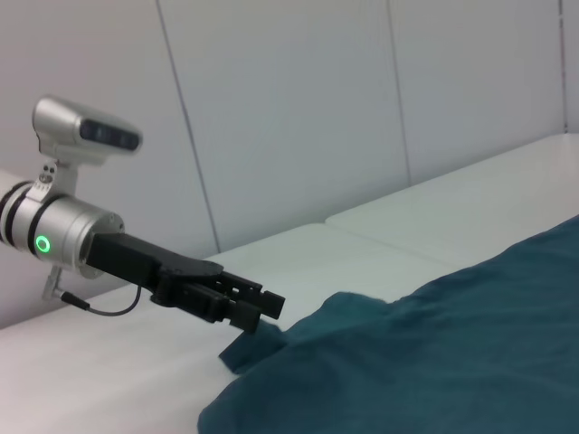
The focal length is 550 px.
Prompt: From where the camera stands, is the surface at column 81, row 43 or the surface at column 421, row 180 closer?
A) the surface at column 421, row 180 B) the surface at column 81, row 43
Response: B

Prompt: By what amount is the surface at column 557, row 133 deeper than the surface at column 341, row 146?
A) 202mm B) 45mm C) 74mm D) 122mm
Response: A

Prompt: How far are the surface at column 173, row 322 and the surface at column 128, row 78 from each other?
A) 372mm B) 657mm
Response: A

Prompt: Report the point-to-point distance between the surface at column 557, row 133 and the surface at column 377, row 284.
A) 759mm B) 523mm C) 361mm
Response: A

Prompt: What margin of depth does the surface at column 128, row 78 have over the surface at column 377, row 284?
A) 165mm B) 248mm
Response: A

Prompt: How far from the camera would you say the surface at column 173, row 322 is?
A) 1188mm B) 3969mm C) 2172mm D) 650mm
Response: D

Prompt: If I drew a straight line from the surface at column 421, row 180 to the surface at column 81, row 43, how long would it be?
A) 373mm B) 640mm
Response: B

